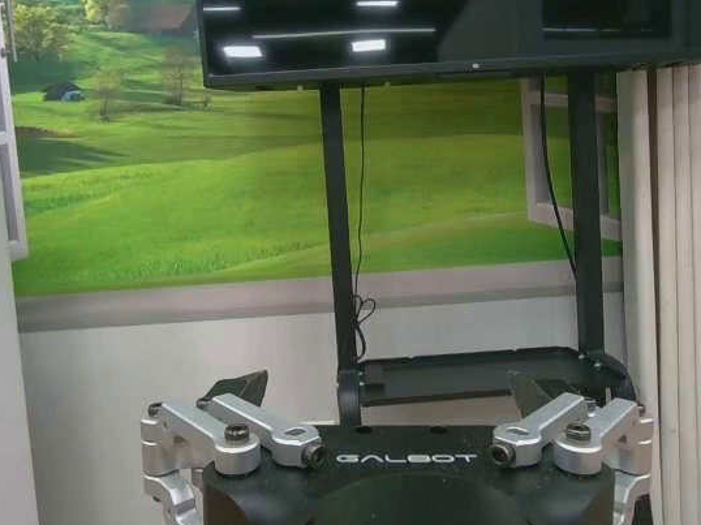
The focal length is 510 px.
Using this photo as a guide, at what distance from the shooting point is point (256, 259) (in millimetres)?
1188

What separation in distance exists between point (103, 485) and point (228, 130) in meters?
0.903

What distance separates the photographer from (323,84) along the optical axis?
944mm

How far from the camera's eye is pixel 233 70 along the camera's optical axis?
0.900m

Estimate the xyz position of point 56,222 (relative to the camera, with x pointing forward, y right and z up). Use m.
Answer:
(1.198, -0.683, 0.094)

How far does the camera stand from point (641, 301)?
1028 mm

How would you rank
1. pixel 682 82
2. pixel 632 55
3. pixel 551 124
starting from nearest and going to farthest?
1. pixel 632 55
2. pixel 682 82
3. pixel 551 124

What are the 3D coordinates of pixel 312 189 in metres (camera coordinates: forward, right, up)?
(1.172, -0.088, 0.167)

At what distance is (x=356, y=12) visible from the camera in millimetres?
892

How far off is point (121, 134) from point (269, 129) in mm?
340

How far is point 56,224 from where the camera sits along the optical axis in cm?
119.8

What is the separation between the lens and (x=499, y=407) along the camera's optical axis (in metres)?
1.179

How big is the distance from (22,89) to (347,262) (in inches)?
33.67

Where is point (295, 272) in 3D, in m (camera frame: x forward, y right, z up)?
(1.187, -0.128, -0.024)

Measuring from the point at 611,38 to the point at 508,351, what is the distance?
0.659 metres

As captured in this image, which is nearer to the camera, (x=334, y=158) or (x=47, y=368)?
(x=334, y=158)

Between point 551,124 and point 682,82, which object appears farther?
point 551,124

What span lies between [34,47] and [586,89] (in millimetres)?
1216

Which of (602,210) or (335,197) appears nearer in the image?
(335,197)

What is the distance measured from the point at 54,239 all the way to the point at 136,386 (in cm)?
39.5

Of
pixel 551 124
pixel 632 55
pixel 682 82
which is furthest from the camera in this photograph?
pixel 551 124

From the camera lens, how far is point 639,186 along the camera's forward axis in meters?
1.013

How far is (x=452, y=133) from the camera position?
115.1 centimetres
